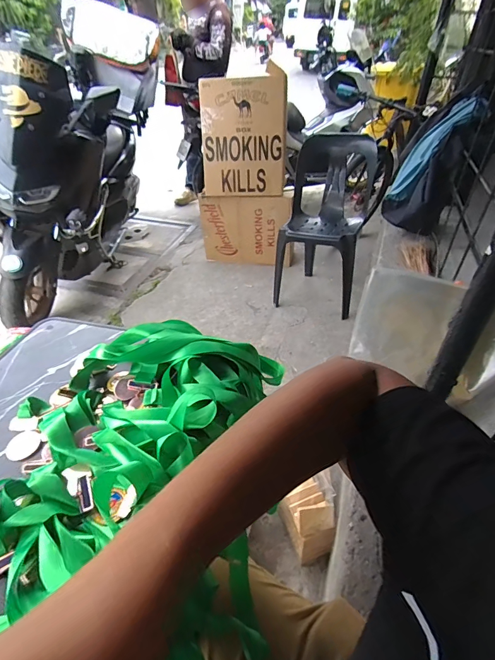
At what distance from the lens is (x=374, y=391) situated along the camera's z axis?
0.273 meters

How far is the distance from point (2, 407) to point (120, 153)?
86.04 inches

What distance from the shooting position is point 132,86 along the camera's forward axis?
2.226 meters

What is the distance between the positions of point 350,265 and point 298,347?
43.9 centimetres

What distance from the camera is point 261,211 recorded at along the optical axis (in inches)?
80.50

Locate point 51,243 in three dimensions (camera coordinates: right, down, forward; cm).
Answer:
(-90.6, -39.8, 166.1)

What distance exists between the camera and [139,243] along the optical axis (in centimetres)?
255.7

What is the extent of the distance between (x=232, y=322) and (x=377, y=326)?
1.180 meters

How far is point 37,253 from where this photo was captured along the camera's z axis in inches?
63.78

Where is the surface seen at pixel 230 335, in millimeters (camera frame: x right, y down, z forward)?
(-80, 26, 1713)

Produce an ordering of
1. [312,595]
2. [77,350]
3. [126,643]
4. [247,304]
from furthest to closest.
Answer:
[247,304] > [312,595] > [77,350] > [126,643]

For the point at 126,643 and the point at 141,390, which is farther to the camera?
the point at 141,390

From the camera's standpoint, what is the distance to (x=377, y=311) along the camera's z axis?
62.5 cm

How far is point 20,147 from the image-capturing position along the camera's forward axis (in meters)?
1.410

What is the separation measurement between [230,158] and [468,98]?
1.081m

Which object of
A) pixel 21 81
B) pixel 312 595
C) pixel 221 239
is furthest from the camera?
pixel 221 239

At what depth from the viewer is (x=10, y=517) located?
1.163 ft

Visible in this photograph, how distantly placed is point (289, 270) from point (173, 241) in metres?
0.982

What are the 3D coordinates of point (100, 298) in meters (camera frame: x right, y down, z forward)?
(-0.874, -0.186, 2.141)

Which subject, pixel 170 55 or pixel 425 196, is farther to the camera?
pixel 170 55

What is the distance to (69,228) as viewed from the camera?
1.588 meters

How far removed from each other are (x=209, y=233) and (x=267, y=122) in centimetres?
68.1

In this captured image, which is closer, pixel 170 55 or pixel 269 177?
pixel 269 177
